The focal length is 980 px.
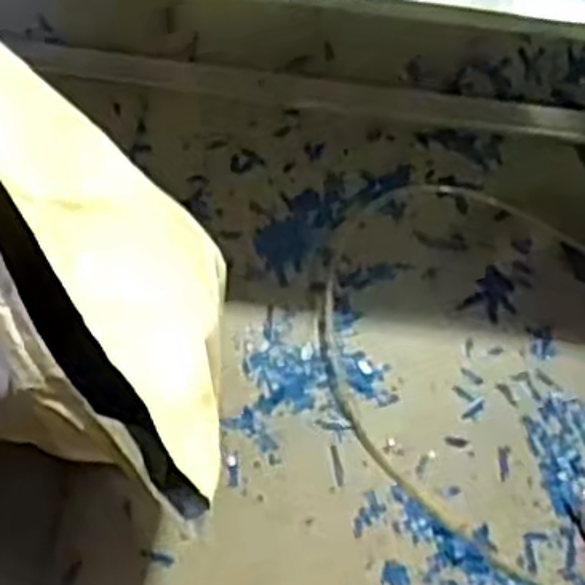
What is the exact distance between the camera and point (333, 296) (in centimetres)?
129.2

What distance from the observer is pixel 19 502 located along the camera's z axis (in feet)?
3.825

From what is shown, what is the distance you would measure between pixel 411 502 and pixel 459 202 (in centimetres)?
39.9

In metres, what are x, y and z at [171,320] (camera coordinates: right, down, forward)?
(-0.102, 0.023, 0.825)

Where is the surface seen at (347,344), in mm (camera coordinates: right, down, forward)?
(70, 66, 1288)

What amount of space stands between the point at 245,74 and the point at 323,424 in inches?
19.57

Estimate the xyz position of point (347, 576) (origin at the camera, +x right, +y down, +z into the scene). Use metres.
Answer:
(0.064, 0.342, 1.236)

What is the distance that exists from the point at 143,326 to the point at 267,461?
0.488m

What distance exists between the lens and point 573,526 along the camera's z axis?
128.0 cm

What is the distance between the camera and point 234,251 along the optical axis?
4.293ft

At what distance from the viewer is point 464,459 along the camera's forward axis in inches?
50.56

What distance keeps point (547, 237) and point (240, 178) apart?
0.431 m

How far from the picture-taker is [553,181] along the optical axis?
4.529 ft

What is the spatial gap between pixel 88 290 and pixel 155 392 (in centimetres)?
9.9

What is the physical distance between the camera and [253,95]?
137.8 centimetres

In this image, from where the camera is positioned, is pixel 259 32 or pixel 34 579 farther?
pixel 259 32

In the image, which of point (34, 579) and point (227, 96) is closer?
point (34, 579)

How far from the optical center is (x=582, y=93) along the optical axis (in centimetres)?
137.8

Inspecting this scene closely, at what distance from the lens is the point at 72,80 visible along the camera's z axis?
4.287 ft

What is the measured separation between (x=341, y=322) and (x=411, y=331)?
9.2cm
